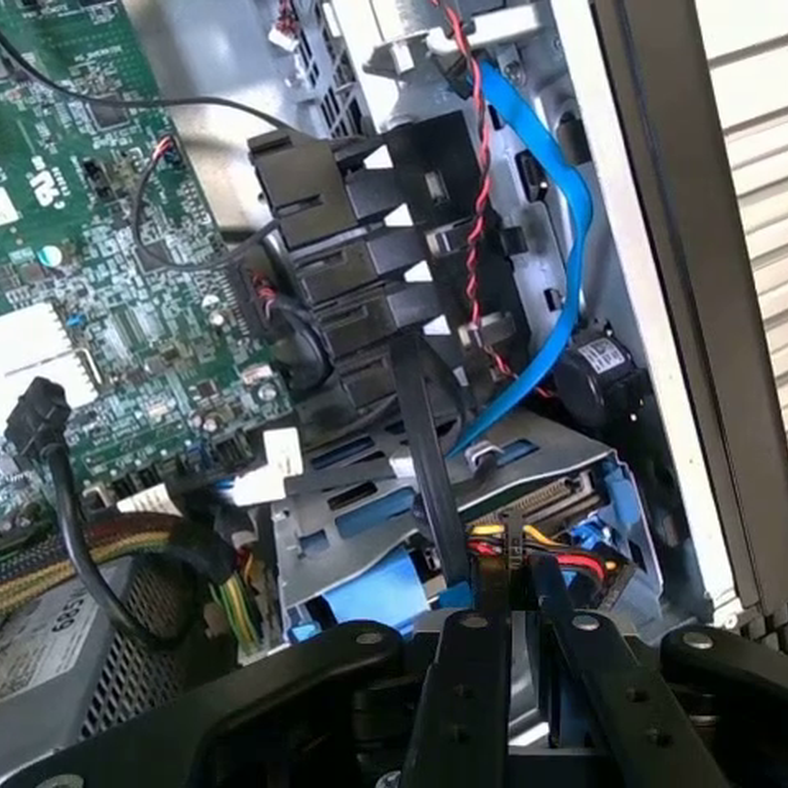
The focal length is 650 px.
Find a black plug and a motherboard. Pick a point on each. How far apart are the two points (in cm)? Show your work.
Black plug: at (36, 419), depth ≈ 22.3 cm
Motherboard: at (48, 291), depth ≈ 26.5 cm
Gap across the image ≈ 5.7 cm
Depth gap = 26.5 - 22.3 = 4.2 cm
Straight-line distance = √(gap across the image² + depth gap²) = √(5.7² + 4.2²) = 7.1 cm
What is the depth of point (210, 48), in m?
0.279
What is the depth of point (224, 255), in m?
0.283
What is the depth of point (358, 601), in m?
0.186
